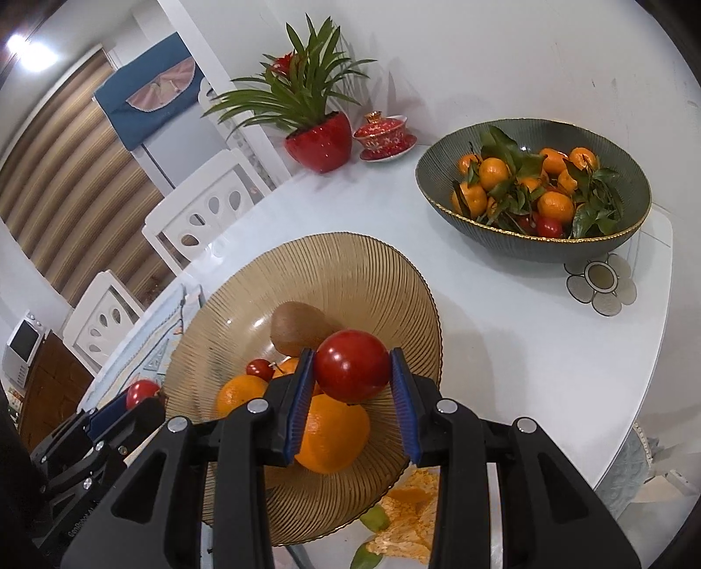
I'd like the distance from the camera to the spot at (249, 114). Answer in inches. Format: JSON
Answer: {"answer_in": 21.7}
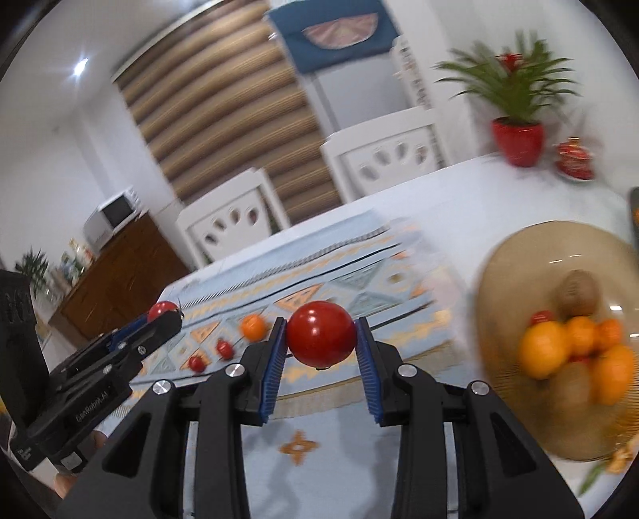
I'd like the distance from the camera to the spot at (153, 201). Answer in inches. Format: JSON
Answer: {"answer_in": 66.3}
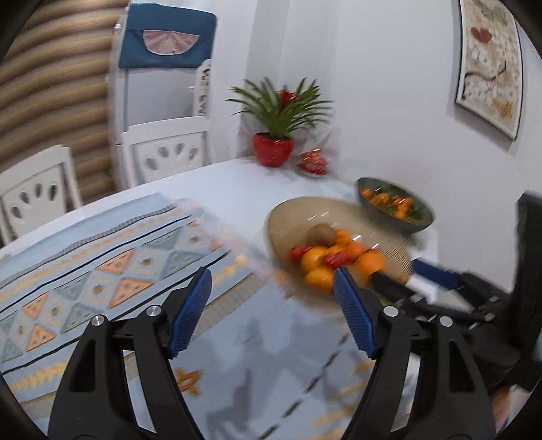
I'd like the distance from the camera to the spot at (401, 159). Answer in inches. Format: JSON
Answer: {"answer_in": 23.0}
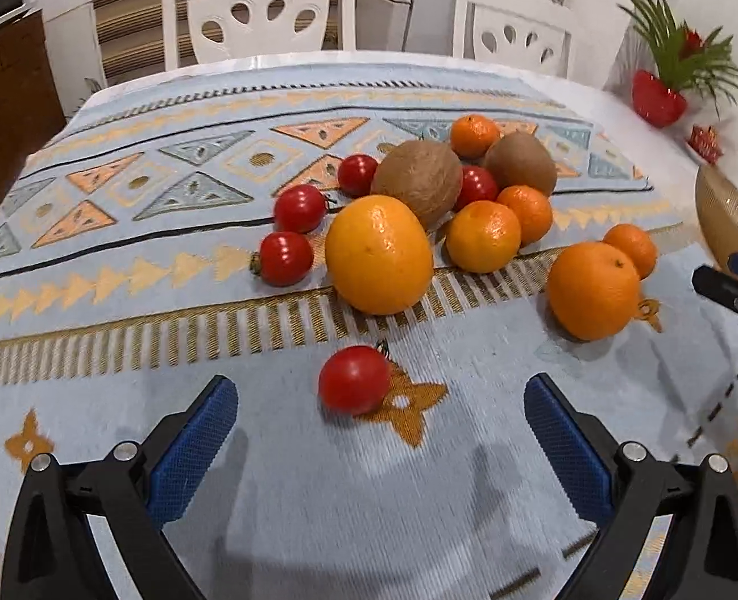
I'd like the distance from the camera to the spot at (595, 423). Answer in inches. Format: JSON
Answer: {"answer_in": 3.0}
